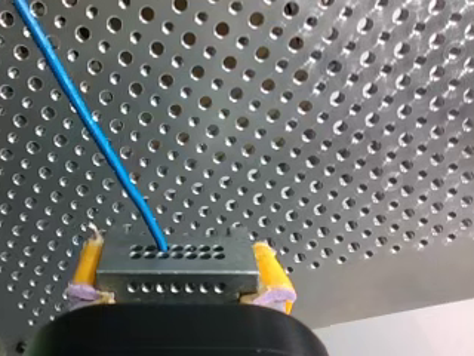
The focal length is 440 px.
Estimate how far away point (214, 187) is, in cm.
31.6
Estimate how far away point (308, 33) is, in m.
0.264
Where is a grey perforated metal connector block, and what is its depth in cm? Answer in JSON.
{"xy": [203, 272], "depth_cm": 10.8}
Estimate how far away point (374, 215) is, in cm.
32.5
